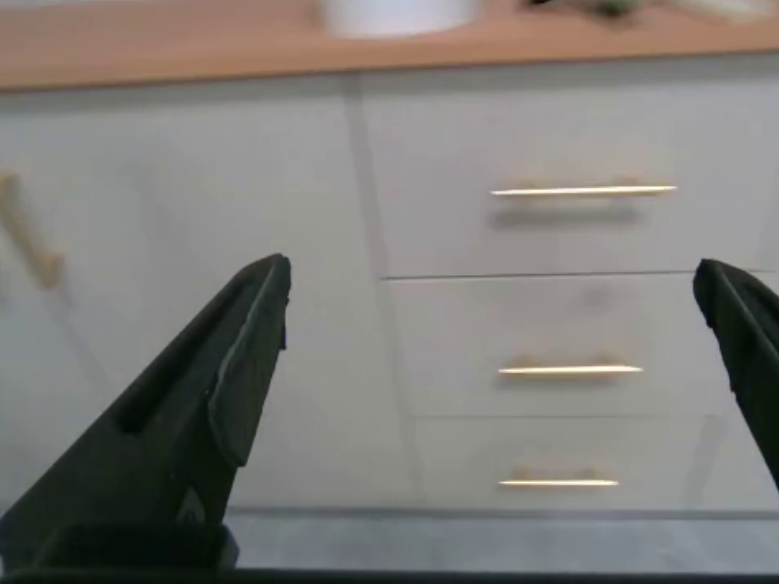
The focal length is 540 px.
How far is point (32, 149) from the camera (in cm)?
51.9
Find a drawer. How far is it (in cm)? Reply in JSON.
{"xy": [632, 452], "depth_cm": 79.5}
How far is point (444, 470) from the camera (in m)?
0.83
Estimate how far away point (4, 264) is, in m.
0.60
